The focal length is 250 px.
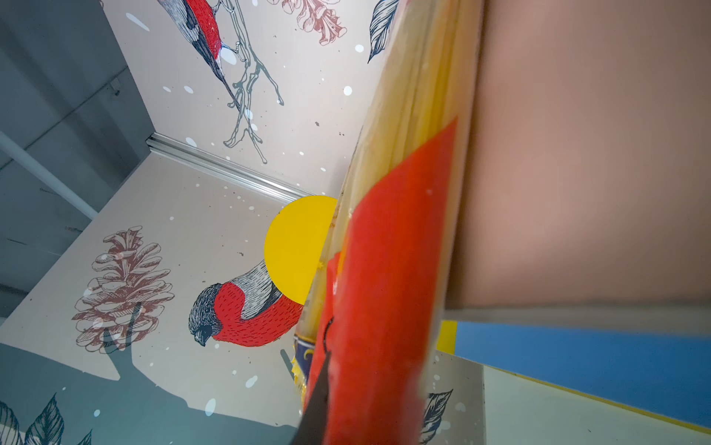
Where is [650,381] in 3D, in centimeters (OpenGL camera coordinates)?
(25.6, -13.2, -21.5)

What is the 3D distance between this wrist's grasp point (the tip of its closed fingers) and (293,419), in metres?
0.530

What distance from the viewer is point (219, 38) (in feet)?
1.428

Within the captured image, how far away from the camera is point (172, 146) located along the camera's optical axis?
0.650m

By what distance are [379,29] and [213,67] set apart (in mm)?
326

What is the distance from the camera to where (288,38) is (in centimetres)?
40.7

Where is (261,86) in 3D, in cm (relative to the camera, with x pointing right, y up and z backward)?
(-18.0, 24.0, -48.5)

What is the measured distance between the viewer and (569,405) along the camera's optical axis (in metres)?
0.388

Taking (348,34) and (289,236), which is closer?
(348,34)

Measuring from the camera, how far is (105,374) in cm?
45.5

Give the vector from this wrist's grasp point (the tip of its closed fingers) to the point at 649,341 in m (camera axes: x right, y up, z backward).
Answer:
(0.266, -0.052, -0.129)

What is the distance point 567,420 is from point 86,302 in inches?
34.50

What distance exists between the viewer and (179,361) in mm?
491

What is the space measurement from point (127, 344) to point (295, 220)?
1.308 feet

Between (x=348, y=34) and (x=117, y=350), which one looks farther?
(x=117, y=350)

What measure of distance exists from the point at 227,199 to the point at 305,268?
0.354 m

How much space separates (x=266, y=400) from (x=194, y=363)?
157mm

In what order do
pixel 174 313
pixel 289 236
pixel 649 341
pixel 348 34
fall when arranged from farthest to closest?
pixel 174 313 > pixel 289 236 > pixel 348 34 > pixel 649 341

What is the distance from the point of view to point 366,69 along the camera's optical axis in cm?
41.4

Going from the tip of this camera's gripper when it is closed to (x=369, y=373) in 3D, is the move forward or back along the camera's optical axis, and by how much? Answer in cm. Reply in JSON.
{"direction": "back", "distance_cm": 3.5}

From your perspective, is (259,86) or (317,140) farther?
(317,140)

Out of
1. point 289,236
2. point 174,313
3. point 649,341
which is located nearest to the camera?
point 649,341

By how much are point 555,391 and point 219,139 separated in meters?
0.830

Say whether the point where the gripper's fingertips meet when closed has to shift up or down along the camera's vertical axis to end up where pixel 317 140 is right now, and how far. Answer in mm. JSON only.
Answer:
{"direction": "up", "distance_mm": 212}

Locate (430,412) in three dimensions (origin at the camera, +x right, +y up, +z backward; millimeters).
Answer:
(174, -410, -565)

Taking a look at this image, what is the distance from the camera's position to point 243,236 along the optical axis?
24.79 inches

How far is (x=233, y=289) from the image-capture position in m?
0.572
